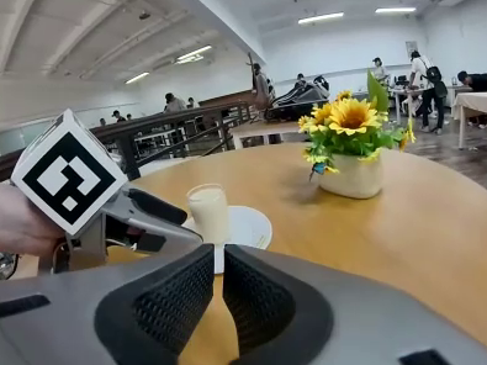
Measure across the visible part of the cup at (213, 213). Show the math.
Actual span ≈ 4.7 cm
Opposite edges: (194, 217), (227, 211)
Span in the image = √((227 - 194)² + (217 - 211)²) = 34 px
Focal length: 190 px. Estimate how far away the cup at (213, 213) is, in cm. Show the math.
Distance = focal length · actual span / span in the image = 190 · 4.7 / 34 = 26.3 cm
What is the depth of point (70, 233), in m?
0.117
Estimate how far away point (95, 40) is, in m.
3.787
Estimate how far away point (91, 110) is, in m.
5.699
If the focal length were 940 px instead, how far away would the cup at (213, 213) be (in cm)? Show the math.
Distance = focal length · actual span / span in the image = 940 · 4.7 / 34 = 129.9 cm
